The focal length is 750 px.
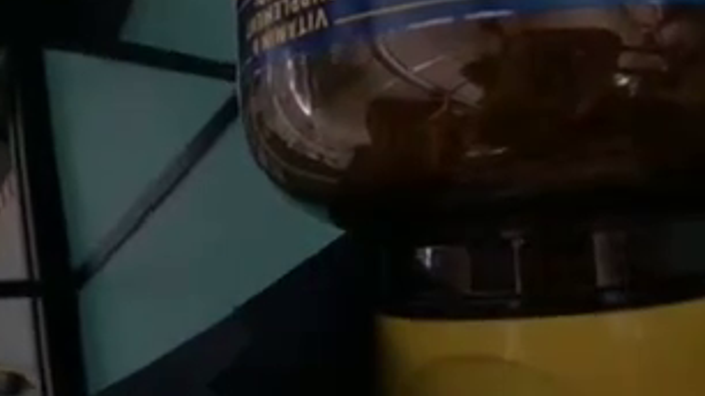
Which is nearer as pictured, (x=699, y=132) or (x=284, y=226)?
(x=699, y=132)

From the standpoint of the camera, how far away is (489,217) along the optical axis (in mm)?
75

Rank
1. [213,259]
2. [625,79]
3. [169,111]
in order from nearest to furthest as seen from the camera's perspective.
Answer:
1. [625,79]
2. [213,259]
3. [169,111]

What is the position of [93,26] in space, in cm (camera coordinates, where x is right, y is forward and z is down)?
(-14.5, 45.0, -9.9)

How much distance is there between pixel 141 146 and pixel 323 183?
1.200 feet

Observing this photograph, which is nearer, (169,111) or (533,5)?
(533,5)

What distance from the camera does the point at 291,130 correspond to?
0.082m

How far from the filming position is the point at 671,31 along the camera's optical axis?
67mm

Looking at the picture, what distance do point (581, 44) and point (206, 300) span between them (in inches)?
12.64

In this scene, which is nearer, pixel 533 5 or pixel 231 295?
pixel 533 5

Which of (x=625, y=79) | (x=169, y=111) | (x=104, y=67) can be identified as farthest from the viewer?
(x=104, y=67)

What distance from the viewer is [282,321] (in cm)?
7.7

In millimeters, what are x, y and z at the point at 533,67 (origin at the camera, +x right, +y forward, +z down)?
(17, 69, -12)

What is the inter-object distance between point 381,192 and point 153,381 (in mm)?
27

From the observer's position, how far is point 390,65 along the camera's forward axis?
7.4 centimetres

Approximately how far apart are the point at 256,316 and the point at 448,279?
20 mm

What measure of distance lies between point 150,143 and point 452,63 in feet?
1.215

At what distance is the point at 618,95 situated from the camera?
0.222 ft

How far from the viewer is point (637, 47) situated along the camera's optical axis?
0.067 meters

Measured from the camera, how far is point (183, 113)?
399 millimetres

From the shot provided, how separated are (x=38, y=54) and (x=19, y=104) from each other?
41 millimetres

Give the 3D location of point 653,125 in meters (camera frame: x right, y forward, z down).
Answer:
(0.029, 0.068, -0.007)

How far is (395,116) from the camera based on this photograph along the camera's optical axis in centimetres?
7.4
